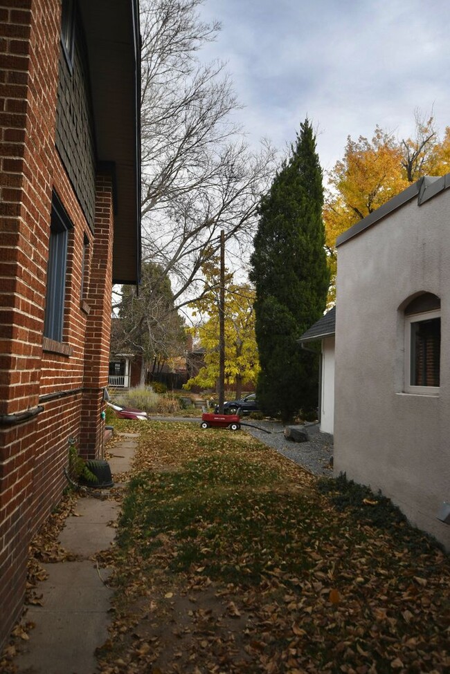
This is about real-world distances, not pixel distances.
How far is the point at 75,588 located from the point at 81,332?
4197 millimetres

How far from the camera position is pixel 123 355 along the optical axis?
37.1 m

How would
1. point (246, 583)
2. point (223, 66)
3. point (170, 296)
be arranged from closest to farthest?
point (246, 583)
point (223, 66)
point (170, 296)

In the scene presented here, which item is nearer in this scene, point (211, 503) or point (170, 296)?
point (211, 503)

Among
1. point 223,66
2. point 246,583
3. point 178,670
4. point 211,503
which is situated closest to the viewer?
point 178,670

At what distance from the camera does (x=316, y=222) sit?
22.4 meters

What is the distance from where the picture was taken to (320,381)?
16453 mm

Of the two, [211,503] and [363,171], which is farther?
[363,171]

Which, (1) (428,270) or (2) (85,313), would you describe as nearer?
(1) (428,270)

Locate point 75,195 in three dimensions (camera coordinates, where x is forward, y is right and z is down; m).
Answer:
(6.52, -1.81, -1.72)

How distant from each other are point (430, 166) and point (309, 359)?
1109cm

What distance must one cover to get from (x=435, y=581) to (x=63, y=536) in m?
3.45

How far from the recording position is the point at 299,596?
4.19 metres

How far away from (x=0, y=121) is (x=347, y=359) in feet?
19.7

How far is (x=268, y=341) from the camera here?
22031mm

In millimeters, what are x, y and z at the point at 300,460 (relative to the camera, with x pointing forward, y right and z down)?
(11367, 1585, 2615)

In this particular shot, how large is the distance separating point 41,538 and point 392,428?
4.04 metres

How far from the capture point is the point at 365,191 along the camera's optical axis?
76.8 feet

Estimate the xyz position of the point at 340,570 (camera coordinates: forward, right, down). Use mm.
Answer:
(4695, 1011, 2040)

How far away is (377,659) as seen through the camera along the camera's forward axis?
10.8 ft

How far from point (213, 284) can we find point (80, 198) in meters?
19.5

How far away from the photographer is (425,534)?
5.50 m

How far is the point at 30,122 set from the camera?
3260 mm
